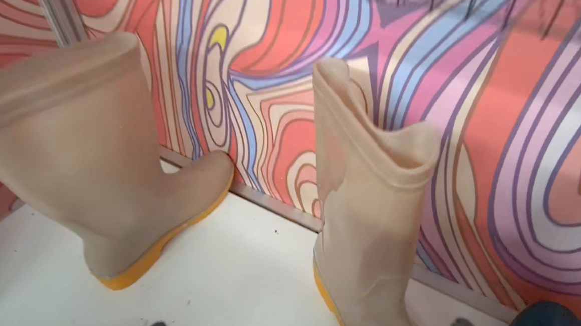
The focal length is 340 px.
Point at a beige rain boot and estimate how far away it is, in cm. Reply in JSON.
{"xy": [52, 121], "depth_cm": 29.6}
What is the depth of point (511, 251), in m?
0.40
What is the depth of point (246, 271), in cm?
45.3
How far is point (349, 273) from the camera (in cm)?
33.0
